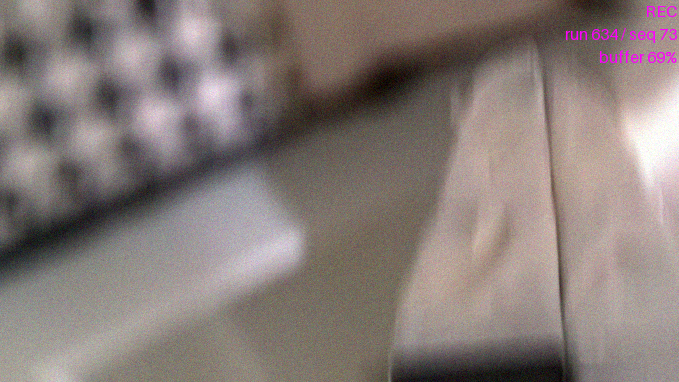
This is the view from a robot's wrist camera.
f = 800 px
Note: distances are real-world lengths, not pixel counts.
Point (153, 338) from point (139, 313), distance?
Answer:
about 11 mm
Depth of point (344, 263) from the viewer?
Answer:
about 347 mm
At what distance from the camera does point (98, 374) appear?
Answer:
about 323 mm
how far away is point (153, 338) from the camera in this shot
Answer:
about 331 mm
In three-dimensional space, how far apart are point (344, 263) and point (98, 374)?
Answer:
about 102 mm
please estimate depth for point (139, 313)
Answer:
about 331 mm
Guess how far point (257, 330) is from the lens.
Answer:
about 343 mm
